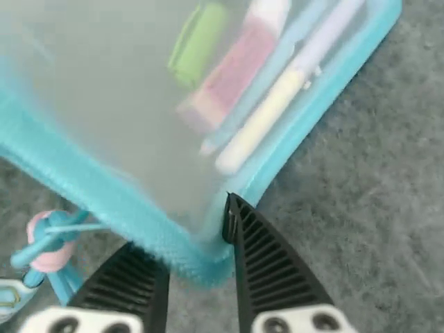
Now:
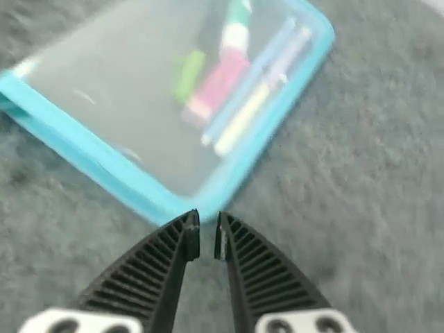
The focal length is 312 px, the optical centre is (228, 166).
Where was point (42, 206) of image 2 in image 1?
hidden
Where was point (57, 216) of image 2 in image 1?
hidden
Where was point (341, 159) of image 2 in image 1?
[424, 221]
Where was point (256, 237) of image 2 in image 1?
on the gripper
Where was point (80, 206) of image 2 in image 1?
hidden
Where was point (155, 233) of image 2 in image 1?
on the gripper
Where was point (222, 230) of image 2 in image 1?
on the gripper
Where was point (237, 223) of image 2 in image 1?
on the gripper
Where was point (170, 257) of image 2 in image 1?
on the gripper
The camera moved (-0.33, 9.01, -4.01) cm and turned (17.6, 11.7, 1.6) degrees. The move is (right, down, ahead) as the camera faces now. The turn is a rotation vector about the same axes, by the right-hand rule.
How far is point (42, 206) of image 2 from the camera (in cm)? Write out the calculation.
In image 1: hidden, so can't triangulate
Estimated depth: about 15.3 cm
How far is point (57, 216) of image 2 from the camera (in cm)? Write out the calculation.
In image 1: hidden, so can't triangulate
Estimated depth: about 15.3 cm
